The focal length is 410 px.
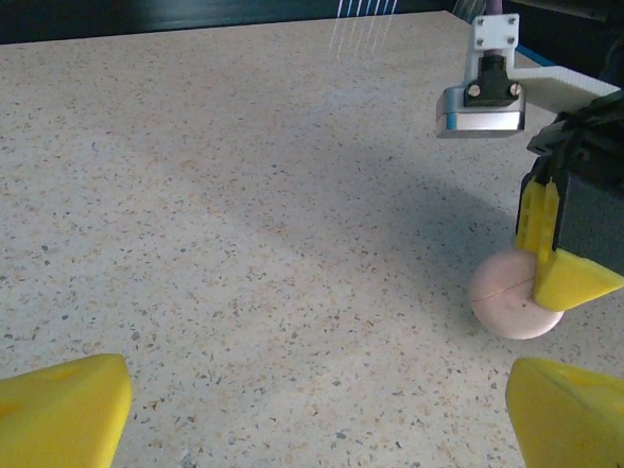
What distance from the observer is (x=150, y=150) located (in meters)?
0.32

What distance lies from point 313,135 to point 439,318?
20.0 centimetres

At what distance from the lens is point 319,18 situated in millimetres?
573

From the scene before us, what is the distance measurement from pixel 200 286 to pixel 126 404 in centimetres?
15.8

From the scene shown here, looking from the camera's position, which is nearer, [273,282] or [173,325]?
[173,325]

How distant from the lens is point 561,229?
0.19 meters

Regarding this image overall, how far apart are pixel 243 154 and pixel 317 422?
8.48 inches

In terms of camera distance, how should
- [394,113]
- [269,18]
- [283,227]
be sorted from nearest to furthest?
1. [283,227]
2. [394,113]
3. [269,18]

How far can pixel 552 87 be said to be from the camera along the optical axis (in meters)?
0.20

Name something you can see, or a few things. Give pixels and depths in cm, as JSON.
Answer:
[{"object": "pink case", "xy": [510, 299], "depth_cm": 22.2}]

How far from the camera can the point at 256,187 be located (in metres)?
0.32

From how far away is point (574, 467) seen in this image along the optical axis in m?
0.07

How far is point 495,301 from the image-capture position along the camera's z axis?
0.23m

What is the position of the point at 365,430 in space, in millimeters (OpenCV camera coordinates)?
(27, 99, 209)

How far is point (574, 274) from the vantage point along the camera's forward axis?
19.6 cm

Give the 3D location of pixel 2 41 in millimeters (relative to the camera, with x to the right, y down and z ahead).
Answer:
(-298, -185, 390)

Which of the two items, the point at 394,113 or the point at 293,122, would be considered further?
the point at 394,113

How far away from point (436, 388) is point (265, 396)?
0.313 ft
